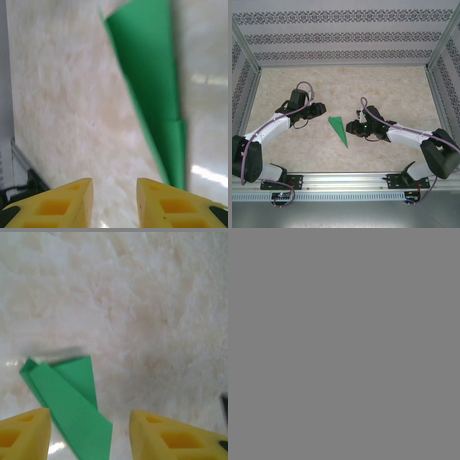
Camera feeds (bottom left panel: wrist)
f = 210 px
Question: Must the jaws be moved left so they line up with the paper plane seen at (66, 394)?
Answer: yes

